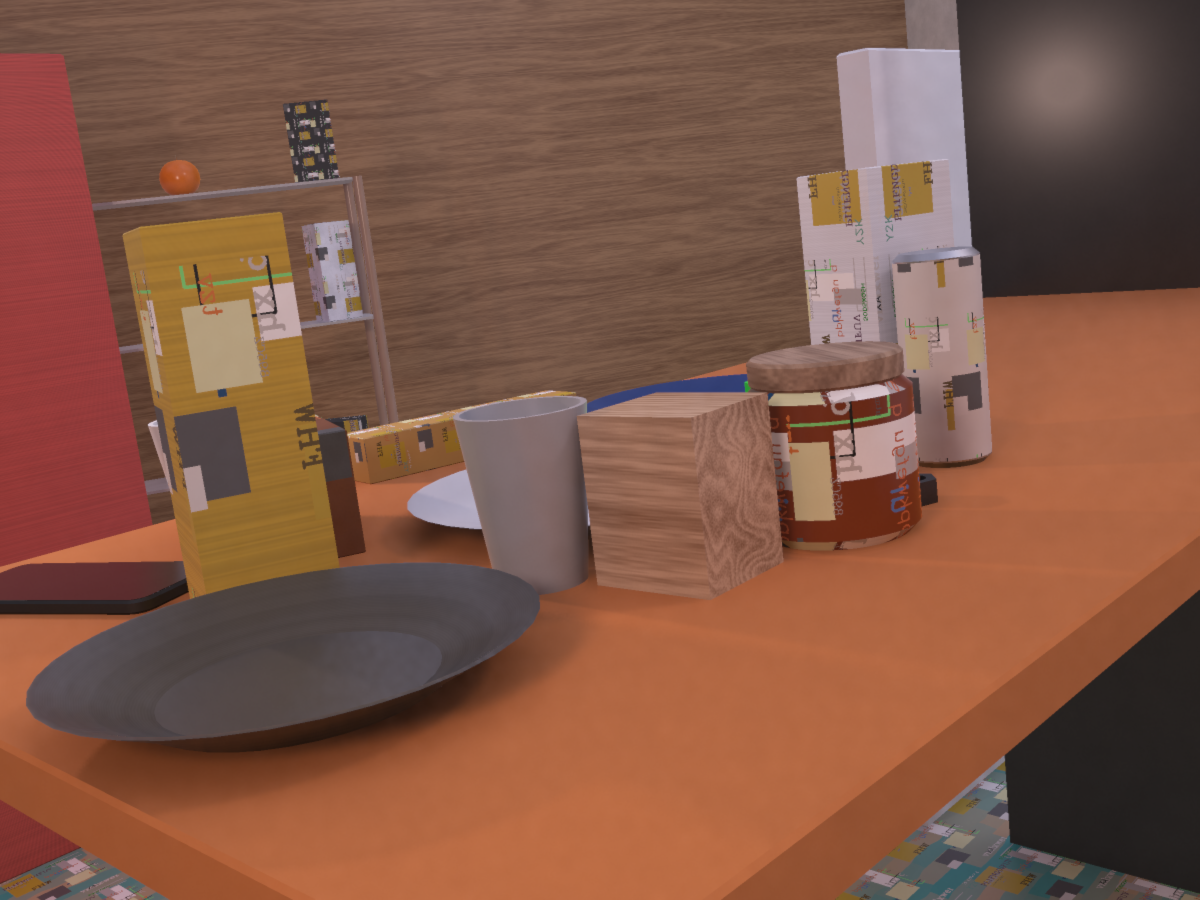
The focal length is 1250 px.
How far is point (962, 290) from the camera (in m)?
0.759
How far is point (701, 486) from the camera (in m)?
0.570
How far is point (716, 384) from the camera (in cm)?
117.4
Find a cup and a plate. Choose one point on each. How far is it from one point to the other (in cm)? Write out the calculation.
Cup: at (529, 487), depth ≈ 60.2 cm
Plate: at (284, 657), depth ≈ 55.7 cm
Offset in the image plane ≈ 13.0 cm
Depth offset = 60.2 - 55.7 = 4.5 cm
Straight-line distance = sqrt(offset in the image plane^2 + depth offset^2) = sqrt(13.0^2 + 4.5^2) = 13.8 cm
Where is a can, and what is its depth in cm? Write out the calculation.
Location: (944, 353)
Edges: (935, 249), (950, 467)
Span in pixels = sqrt((950 - 935)^2 + (467 - 249)^2) = 219 px
Real span ≈ 13.5 cm
Depth = focal length * real span / span in pixels = 1250 * 13.5 / 219 = 77.1 cm
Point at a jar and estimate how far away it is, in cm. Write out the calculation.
Location: (841, 443)
Edges: (773, 452), (916, 438)
Span in pixels = sqrt((916 - 773)^2 + (452 - 438)^2) = 144 px
Real span ≈ 7.4 cm
Depth = focal length * real span / span in pixels = 1250 * 7.4 / 144 = 64.2 cm
